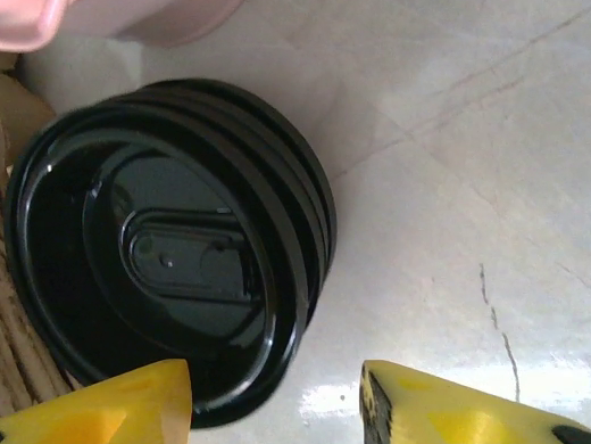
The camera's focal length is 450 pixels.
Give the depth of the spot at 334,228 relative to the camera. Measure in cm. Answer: Roughly 14.0 cm
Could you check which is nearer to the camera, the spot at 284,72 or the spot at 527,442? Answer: The spot at 527,442
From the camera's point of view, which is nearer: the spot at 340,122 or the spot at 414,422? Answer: The spot at 414,422
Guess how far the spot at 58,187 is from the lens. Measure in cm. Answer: Roughly 12.4 cm
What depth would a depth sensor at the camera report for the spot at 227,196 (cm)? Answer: Roughly 9.9 cm
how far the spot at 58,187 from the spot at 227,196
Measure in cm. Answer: Roughly 5.9 cm
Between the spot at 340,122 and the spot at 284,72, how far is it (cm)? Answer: Roughly 2.5 cm
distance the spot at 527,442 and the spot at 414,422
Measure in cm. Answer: Roughly 1.5 cm
